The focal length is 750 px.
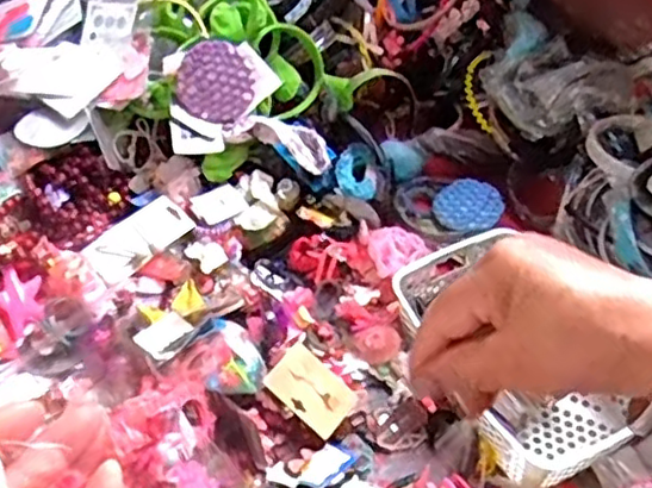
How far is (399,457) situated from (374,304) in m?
0.21

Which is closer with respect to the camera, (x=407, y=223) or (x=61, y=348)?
(x=61, y=348)

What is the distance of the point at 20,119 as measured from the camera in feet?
3.25

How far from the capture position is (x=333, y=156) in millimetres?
1057

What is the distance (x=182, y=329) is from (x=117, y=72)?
37.6 centimetres

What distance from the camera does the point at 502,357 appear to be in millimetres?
314

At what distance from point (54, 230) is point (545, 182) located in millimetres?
711

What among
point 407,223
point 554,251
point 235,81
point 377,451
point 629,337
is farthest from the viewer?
point 407,223

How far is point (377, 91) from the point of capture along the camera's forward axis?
122.5cm

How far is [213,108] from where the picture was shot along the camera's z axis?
3.171 feet

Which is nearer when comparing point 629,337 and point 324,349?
point 629,337

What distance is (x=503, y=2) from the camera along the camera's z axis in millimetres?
1235

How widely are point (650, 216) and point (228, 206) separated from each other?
51.5 centimetres

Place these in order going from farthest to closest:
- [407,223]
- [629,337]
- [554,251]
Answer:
[407,223] → [554,251] → [629,337]

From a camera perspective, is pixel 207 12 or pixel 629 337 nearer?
pixel 629 337

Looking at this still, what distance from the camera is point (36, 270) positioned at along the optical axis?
2.955 ft

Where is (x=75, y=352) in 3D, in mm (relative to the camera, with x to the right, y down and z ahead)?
(-291, 127, 868)

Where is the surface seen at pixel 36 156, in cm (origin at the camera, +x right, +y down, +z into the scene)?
(-37.0, -11.2, 95.4)

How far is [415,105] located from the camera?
1209mm

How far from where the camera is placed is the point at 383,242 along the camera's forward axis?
101.1cm

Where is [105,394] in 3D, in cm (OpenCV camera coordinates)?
(-25.1, 17.1, 85.0)

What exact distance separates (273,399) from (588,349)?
1.928 ft

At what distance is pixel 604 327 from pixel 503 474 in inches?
22.92
